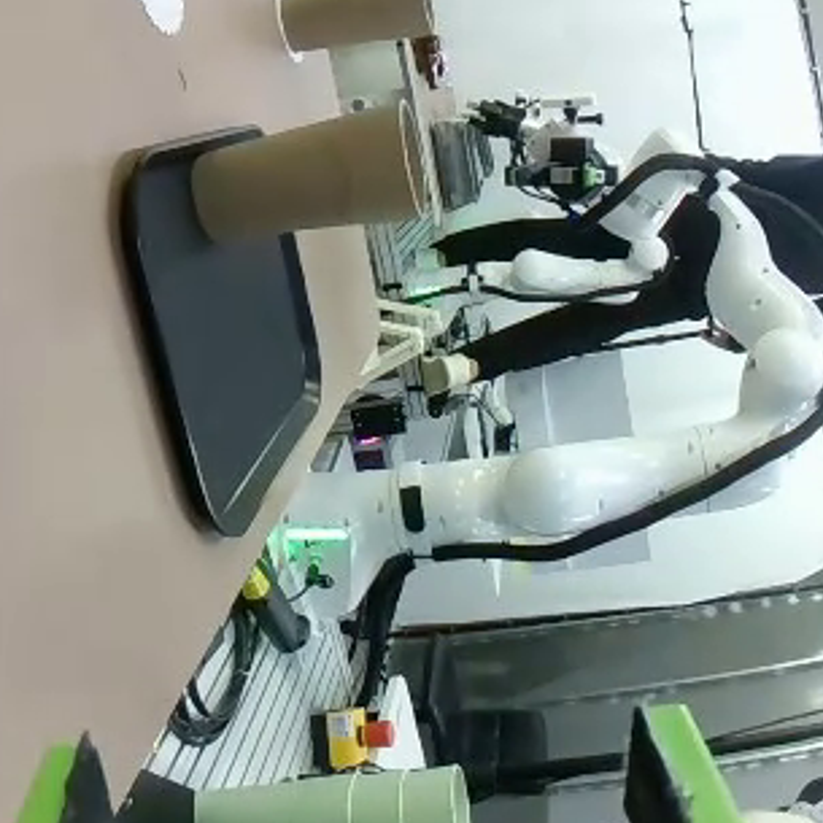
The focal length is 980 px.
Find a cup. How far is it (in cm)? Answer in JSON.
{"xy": [352, 168], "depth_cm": 62.5}
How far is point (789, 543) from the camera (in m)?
3.499
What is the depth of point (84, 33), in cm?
54.4
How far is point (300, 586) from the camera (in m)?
1.144
